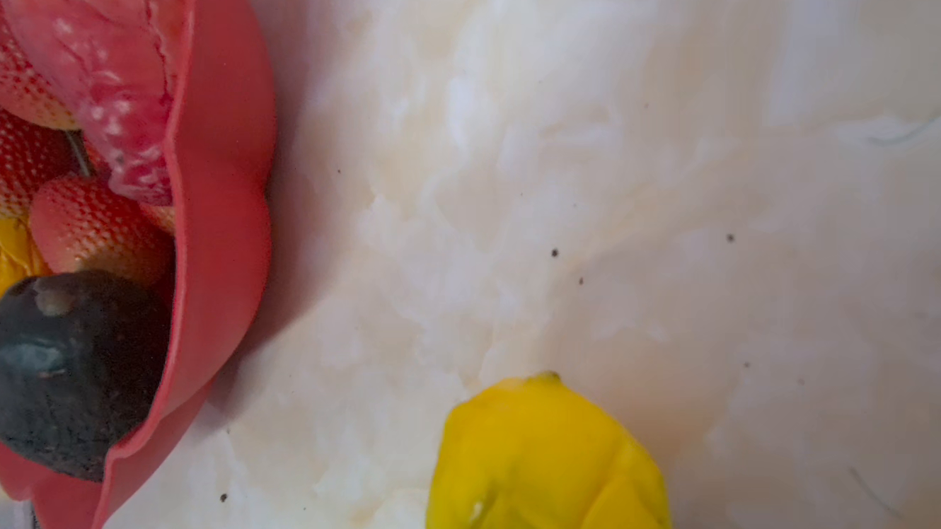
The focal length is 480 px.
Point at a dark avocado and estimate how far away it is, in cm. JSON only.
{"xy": [79, 332], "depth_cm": 12.3}
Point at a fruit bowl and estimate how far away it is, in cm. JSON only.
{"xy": [221, 128], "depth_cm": 12.6}
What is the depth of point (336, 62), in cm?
16.0
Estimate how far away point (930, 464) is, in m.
0.078
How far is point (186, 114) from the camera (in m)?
0.113
